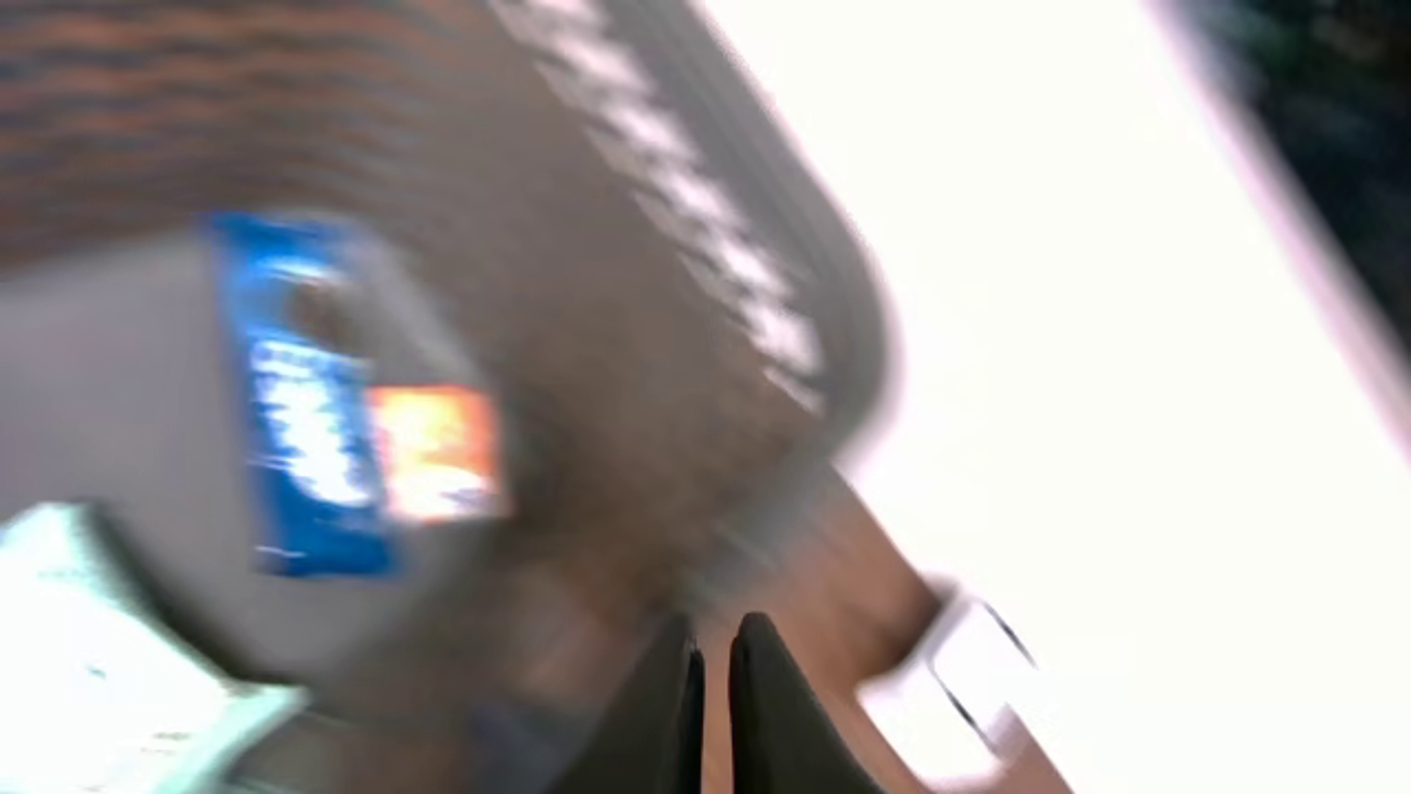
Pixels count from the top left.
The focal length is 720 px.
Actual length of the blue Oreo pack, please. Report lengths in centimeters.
18.8
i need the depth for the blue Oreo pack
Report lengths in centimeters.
36.6
